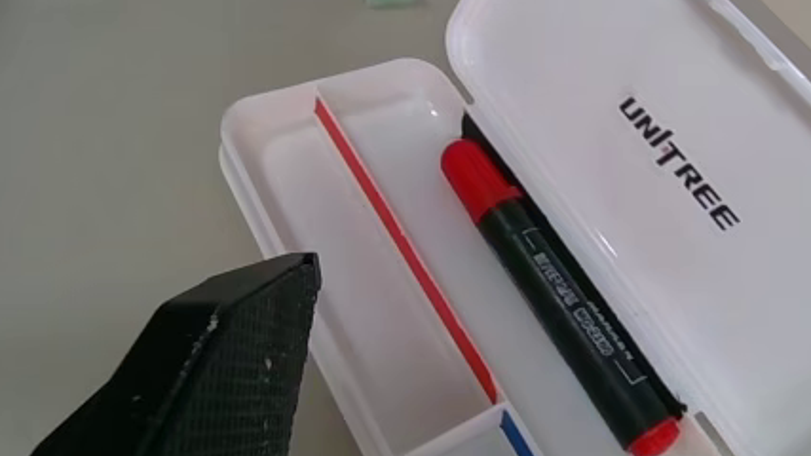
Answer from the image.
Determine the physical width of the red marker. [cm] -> Just about 2.2cm.
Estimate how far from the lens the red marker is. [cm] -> Roughly 25.1cm.
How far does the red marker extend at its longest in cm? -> It's 12.9cm long.
